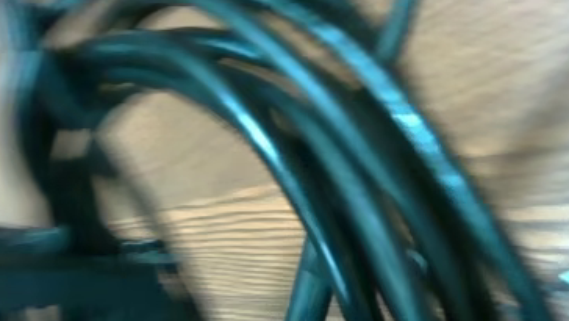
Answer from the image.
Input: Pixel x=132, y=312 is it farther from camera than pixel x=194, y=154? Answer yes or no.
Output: No.
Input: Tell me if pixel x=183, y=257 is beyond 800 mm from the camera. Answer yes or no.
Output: No.
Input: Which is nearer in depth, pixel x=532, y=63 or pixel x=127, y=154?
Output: pixel x=532, y=63
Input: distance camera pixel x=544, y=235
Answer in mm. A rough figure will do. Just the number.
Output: 204
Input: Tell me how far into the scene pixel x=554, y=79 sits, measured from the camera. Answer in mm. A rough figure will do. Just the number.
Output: 209
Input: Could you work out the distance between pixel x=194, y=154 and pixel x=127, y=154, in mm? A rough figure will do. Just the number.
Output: 143
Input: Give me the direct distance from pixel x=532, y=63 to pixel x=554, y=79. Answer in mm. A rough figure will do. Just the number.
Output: 13
